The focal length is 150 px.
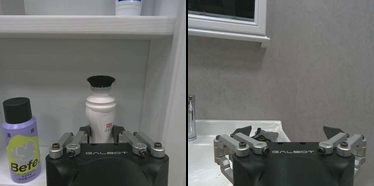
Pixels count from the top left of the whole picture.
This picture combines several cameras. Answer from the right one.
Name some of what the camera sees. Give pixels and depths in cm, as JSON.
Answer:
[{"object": "towel", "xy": [261, 135], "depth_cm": 57.1}]

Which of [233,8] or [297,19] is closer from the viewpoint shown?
[233,8]

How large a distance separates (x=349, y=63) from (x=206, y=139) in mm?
808

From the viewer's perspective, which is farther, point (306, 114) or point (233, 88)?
point (306, 114)

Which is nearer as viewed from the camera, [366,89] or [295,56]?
[295,56]

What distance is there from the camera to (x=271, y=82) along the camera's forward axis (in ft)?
2.475

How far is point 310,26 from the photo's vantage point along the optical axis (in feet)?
2.546

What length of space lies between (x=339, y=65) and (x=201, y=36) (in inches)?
27.50

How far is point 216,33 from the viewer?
0.583 meters

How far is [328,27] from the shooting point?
79.4 centimetres

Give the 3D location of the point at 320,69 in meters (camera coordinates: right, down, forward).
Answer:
(0.205, -0.126, 0.798)

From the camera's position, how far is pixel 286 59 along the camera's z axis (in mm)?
762

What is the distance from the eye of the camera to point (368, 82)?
0.852 meters

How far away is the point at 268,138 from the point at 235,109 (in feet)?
0.810

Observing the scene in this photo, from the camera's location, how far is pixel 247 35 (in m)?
0.610

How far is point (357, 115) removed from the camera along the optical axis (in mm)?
850

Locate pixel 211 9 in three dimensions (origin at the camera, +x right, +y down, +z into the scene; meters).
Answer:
(-0.283, -0.343, 0.612)

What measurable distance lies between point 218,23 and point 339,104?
0.702m
